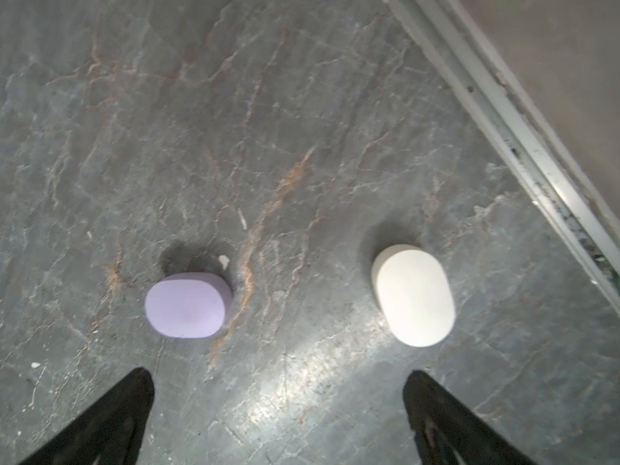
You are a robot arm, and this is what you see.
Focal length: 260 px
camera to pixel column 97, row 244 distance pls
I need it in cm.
It's 19.2 cm away.

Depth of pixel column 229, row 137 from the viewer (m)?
Somewhere near 0.178 m.

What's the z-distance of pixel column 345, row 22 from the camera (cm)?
It's roughly 16.7 cm from the lens.

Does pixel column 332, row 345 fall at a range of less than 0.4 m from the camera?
yes

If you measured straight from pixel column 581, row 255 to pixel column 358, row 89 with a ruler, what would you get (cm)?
Roughly 17.2 cm in a straight line.

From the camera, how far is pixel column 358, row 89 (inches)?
The depth is 6.8 in.

